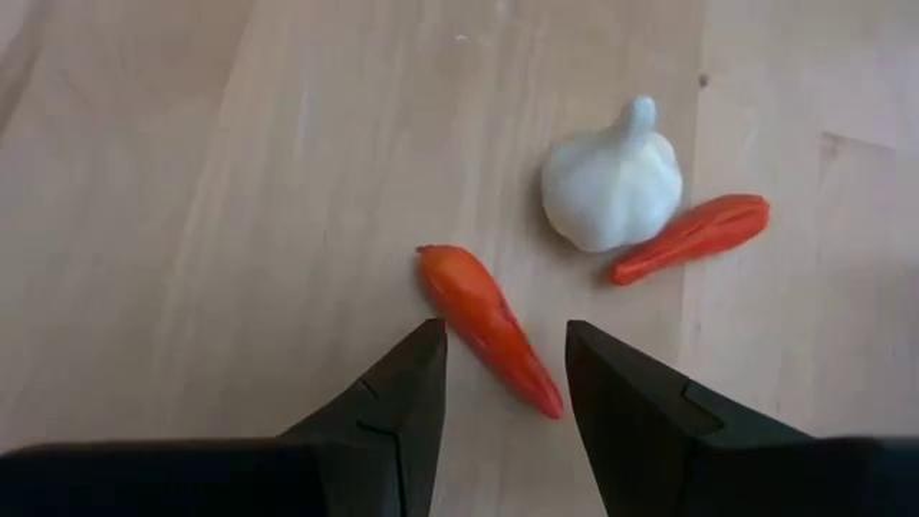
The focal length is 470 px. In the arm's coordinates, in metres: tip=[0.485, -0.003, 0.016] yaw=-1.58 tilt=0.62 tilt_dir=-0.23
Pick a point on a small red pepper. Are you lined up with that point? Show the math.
Small red pepper: pixel (488, 329)
Where the gripper would land, going straight down: (498, 342)
Gap right in the image ~ -0.003 m
Gap up in the image ~ 0.003 m
Image right, in the arm's axes = (cos(yaw), sin(yaw)) = (cos(-1.58), sin(-1.58)) = (-0.009, -1.000)
Image up, in the arm's axes = (-sin(yaw), cos(yaw)) = (1.000, -0.009)
Move = gap right * image right + gap up * image up = -0.003 * (-0.009, -1.000) + 0.003 * (1.000, -0.009) = (0.003, 0.003) m
New position = tip + move = (0.485, -0.003) + (0.003, 0.003) = (0.488, 0.000) m
Length of the move = sqrt(0.003**2 + 0.003**2) = 0.004 m
Lined up (within 0.02 m)? 0.004 < 0.02, so yes
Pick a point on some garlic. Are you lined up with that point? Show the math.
Garlic: pixel (613, 188)
Where the gripper would land, going straight down: (498, 342)
Gap right in the image ~ 0.025 m
Gap up in the image ~ 0.035 m
Image right, in the arm's axes = (cos(yaw), sin(yaw)) = (cos(-1.58), sin(-1.58)) = (-0.009, -1.000)
Image up, in the arm's axes = (-sin(yaw), cos(yaw)) = (1.000, -0.009)
Move = gap right * image right + gap up * image up = 0.025 * (-0.009, -1.000) + 0.035 * (1.000, -0.009) = (0.035, -0.025) m
New position = tip + move = (0.485, -0.003) + (0.035, -0.025) = (0.520, -0.028) m
Length of the move = sqrt(0.035**2 + (-0.025)**2) = 0.043 m
Lined up (within 0.02 m)? 0.043 >= 0.02, so no
